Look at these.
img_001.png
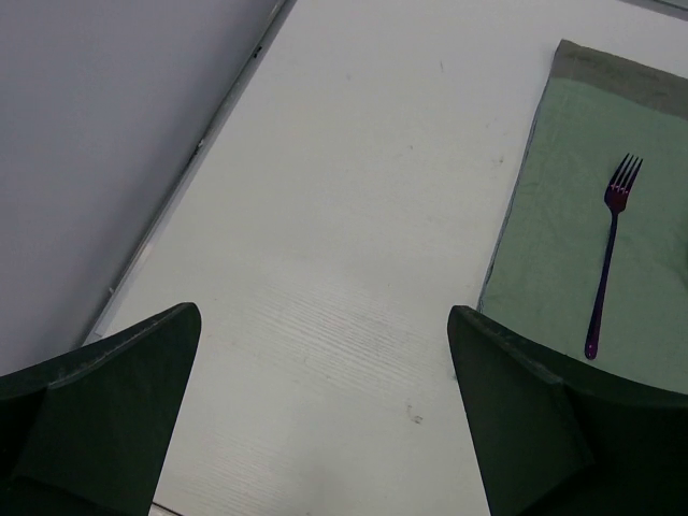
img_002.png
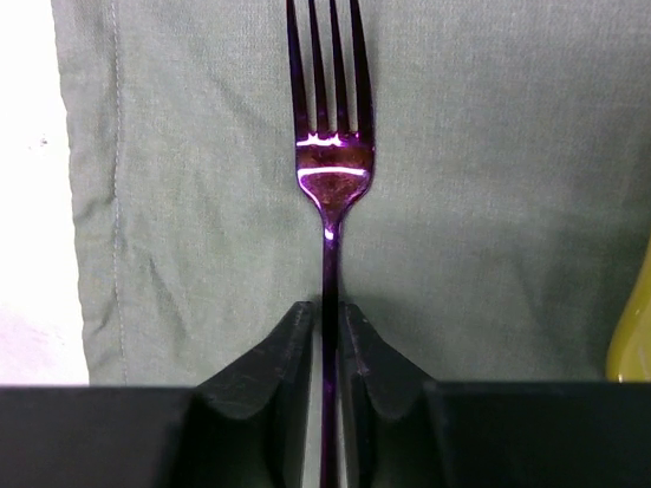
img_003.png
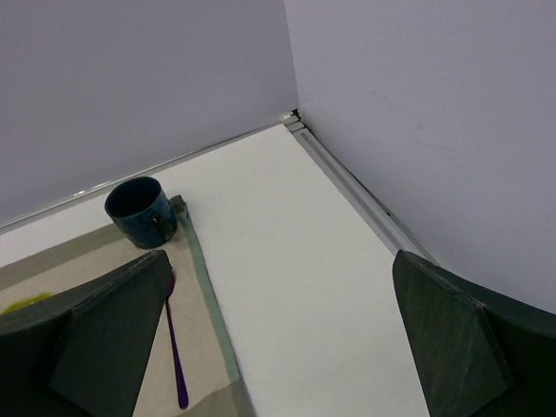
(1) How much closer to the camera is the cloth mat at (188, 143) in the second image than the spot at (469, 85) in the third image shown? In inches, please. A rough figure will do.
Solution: 8in.
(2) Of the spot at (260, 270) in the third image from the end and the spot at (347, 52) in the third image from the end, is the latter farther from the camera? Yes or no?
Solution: Yes.
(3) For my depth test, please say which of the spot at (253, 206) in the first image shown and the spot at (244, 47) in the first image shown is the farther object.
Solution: The spot at (244, 47) in the first image shown.
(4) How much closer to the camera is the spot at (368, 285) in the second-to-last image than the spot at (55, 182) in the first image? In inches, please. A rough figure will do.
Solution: 7in.
